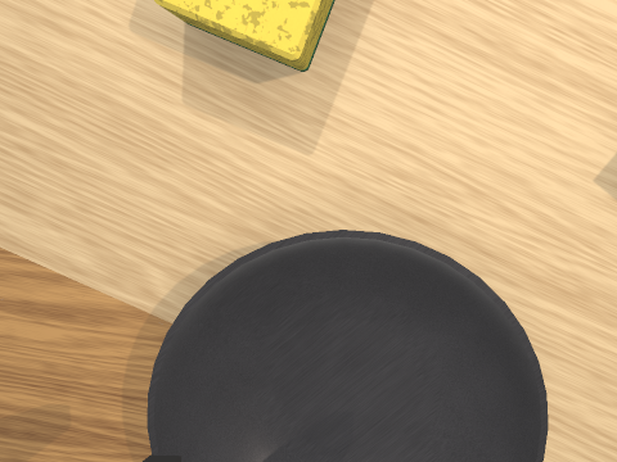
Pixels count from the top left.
What's the depth to the bowl located at x=347, y=361? Answer in millimetres.

about 271 mm

Let me know the depth of the point at x=386, y=189. Answer in millimetres.

about 260 mm

Is the point at x=284, y=247 nearer the camera than the point at x=162, y=168, or is it the reverse?

the point at x=284, y=247

How far off is the point at x=224, y=461 from whoever took this picture? Answer in millimetres.

about 269 mm

How far is the point at x=118, y=198 from where the picture was taken? Answer in millimetres.

about 272 mm

i need the depth for the point at x=495, y=145
Answer in millimetres.

about 251 mm

Need depth of the point at x=564, y=335 from the camera. Answer in millimetres.

about 263 mm

